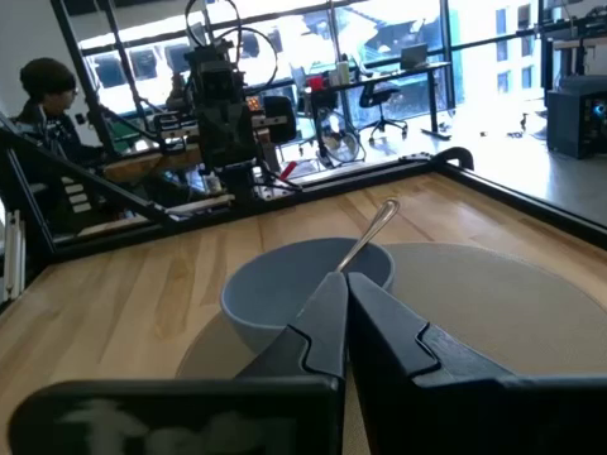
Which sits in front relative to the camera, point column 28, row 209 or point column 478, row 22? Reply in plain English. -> Of point column 478, row 22 and point column 28, row 209, the one nearer the lens is point column 28, row 209.
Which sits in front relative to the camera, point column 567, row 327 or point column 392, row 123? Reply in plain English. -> Of point column 392, row 123 and point column 567, row 327, the one nearer the lens is point column 567, row 327.
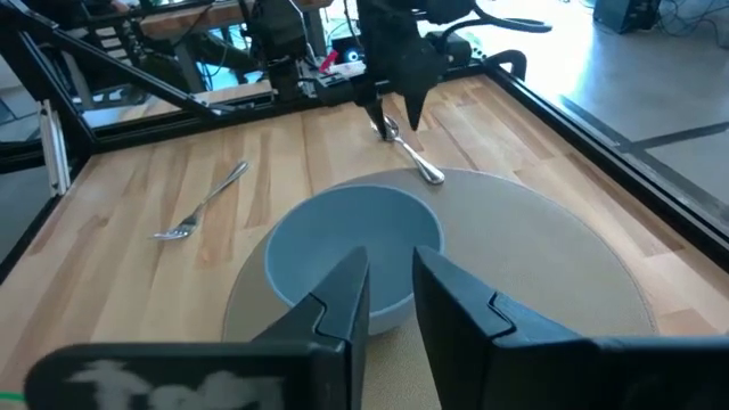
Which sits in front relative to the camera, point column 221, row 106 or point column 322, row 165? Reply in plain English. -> Of point column 322, row 165 and point column 221, row 106, the one nearer the lens is point column 322, row 165.
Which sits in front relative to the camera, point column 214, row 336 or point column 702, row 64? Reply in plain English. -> Of point column 702, row 64 and point column 214, row 336, the one nearer the lens is point column 214, row 336.
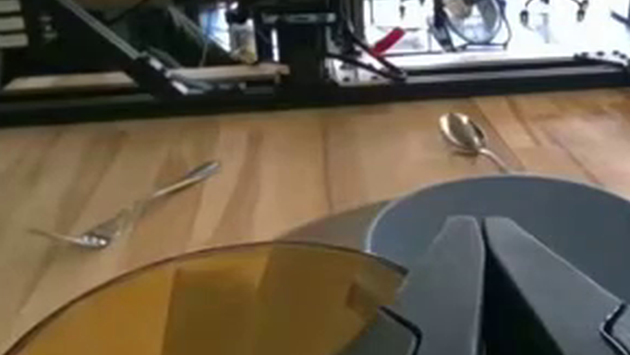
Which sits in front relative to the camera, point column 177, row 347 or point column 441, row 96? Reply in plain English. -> Of point column 441, row 96 and point column 177, row 347, the one nearer the lens is point column 177, row 347.
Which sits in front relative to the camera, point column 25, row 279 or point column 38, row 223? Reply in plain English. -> Of point column 38, row 223 and point column 25, row 279, the one nearer the lens is point column 25, row 279.
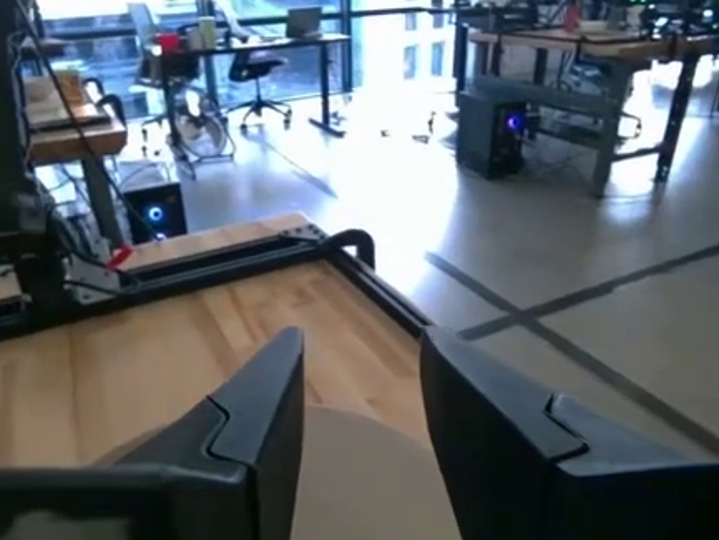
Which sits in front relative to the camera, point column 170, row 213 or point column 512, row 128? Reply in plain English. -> Of point column 512, row 128 and point column 170, row 213, the one nearer the lens is point column 170, row 213.
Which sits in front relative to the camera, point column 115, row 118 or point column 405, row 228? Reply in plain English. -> Of point column 405, row 228 and point column 115, row 118, the one nearer the lens is point column 115, row 118.
